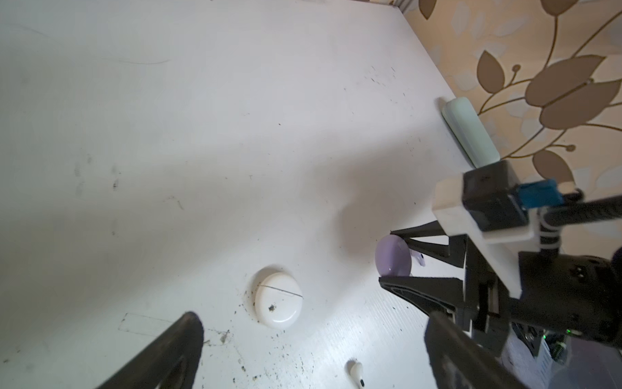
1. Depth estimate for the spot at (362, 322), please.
approximately 28.3 cm
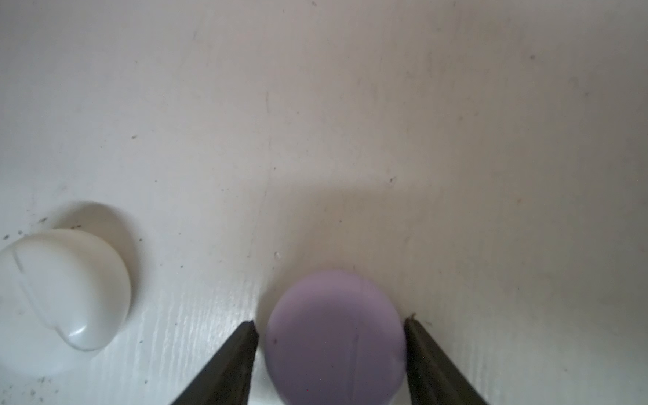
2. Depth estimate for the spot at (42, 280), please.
approximately 8.7 cm
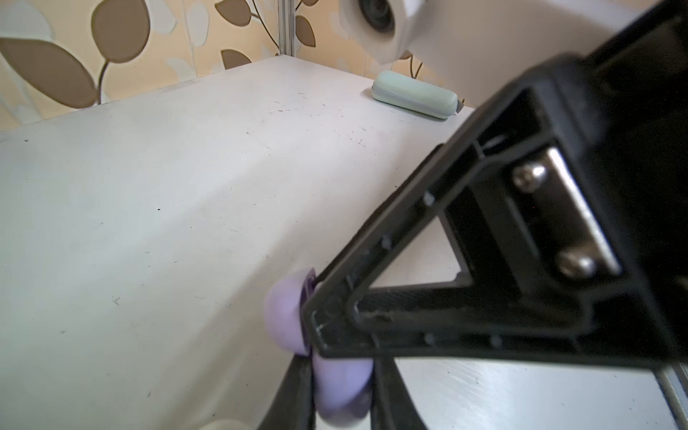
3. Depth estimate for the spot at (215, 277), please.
approximately 19.8 cm
